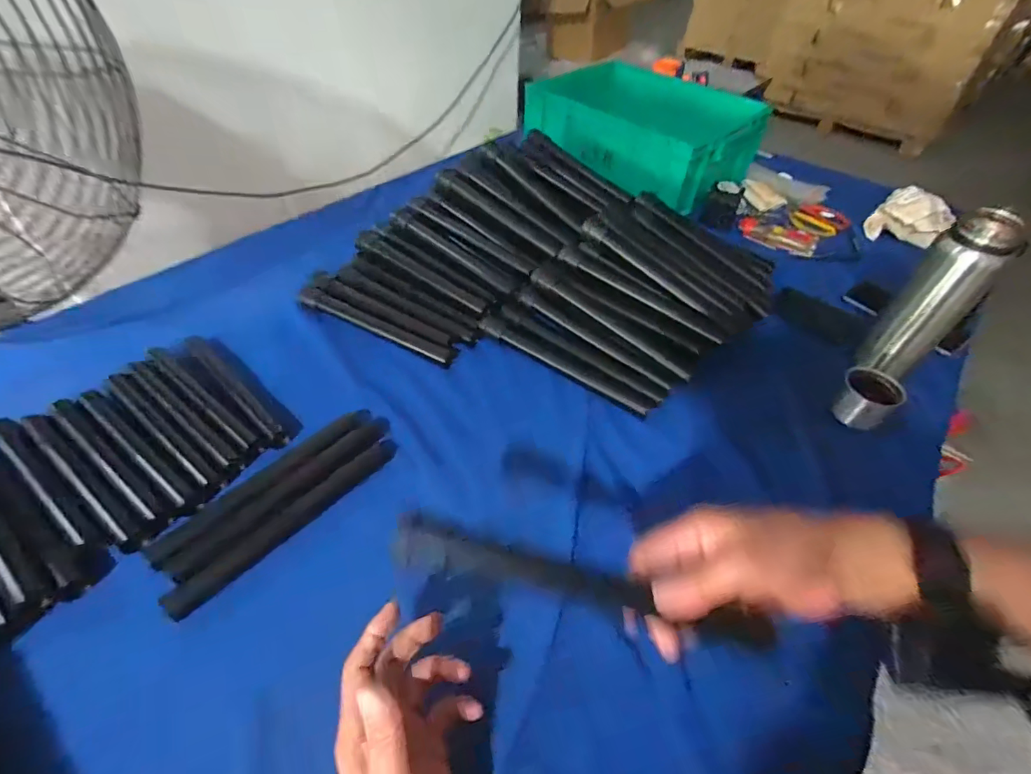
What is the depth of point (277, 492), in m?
0.472
